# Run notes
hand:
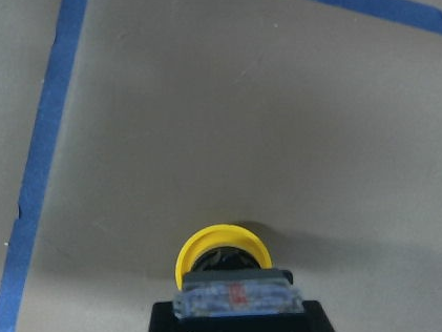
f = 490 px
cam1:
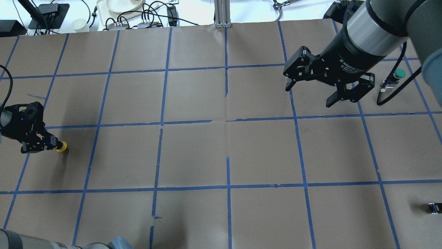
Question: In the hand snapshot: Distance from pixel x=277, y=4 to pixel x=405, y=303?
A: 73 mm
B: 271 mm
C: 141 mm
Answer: C

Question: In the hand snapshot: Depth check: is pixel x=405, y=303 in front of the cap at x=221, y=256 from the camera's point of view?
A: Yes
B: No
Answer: B

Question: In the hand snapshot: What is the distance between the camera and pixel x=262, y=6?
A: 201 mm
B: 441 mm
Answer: A

